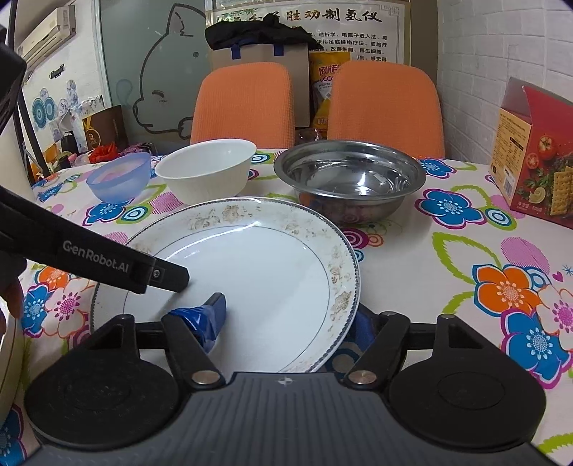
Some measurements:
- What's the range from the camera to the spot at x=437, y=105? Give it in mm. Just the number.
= 663
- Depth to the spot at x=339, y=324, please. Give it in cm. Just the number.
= 11.7
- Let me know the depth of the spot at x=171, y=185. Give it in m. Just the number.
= 0.245
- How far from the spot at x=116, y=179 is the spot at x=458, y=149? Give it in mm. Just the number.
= 1039
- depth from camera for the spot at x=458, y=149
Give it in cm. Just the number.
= 81.8
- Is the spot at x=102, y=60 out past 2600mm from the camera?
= no
